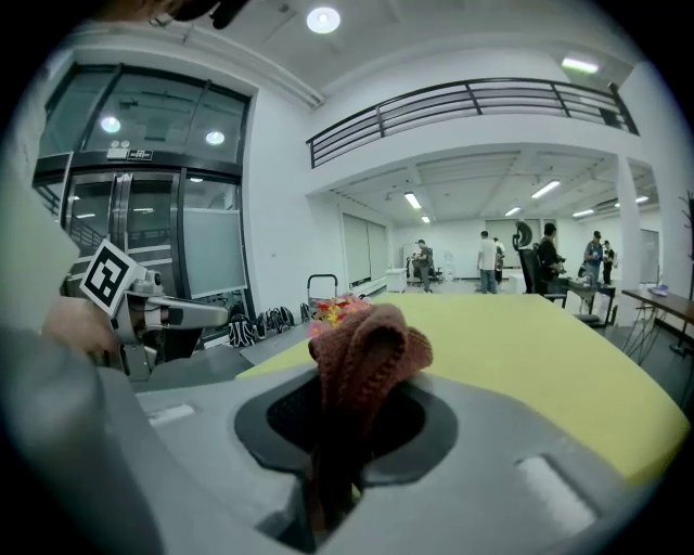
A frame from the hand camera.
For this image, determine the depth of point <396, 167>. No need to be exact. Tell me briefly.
2.2 metres or so.
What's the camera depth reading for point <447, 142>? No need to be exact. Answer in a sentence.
It's 1.6 metres away.
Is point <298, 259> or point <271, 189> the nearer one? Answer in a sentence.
Point <271, 189> is in front.
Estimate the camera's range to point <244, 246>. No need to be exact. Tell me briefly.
About 2.3 metres from the camera.
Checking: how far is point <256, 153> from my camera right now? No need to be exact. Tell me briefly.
Somewhere near 2.1 metres.
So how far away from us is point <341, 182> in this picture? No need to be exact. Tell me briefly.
Depth: 2.7 metres.
